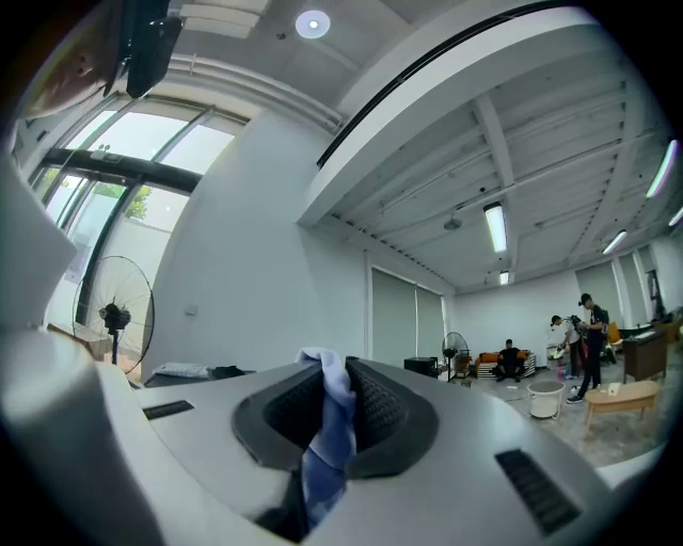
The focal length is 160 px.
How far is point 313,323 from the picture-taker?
166.9 centimetres

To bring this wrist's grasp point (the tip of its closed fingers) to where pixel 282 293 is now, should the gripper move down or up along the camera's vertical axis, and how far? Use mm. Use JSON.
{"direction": "down", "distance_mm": 114}

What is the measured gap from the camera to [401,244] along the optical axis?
264.4cm

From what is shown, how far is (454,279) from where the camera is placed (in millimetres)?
4027

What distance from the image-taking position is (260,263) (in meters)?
1.474

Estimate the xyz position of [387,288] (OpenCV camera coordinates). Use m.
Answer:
(0.856, 0.212, 2.911)

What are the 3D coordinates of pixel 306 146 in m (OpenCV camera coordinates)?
(-0.582, -2.191, 2.246)

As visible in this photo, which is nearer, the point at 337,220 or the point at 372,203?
the point at 372,203

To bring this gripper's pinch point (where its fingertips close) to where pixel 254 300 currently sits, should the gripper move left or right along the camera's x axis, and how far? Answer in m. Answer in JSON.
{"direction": "left", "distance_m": 0.786}

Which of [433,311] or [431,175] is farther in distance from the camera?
[433,311]

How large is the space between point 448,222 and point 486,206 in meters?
0.440

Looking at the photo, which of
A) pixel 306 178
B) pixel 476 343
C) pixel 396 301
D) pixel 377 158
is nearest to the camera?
pixel 377 158

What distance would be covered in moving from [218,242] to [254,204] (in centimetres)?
58.7

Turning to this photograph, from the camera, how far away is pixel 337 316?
188.8 cm

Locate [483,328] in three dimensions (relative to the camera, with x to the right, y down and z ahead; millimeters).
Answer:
(4229, 1545, 3754)

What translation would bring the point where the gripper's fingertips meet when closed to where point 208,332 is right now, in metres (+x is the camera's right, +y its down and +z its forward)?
(-1.075, 0.397, 0.953)

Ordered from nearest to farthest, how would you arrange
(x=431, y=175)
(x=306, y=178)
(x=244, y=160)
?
1. (x=431, y=175)
2. (x=244, y=160)
3. (x=306, y=178)

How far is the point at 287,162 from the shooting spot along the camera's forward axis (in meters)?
1.931

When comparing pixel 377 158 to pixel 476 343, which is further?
pixel 476 343

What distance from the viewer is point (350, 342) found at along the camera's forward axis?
75.07 inches

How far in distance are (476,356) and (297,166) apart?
634.7 cm

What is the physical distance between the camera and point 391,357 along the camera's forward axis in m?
2.558

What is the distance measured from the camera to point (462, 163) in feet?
3.671

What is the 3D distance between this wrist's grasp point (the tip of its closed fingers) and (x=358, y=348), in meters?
2.055

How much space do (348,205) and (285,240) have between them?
871 mm

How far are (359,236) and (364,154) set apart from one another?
1.347 meters

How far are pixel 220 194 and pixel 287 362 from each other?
71.46 inches
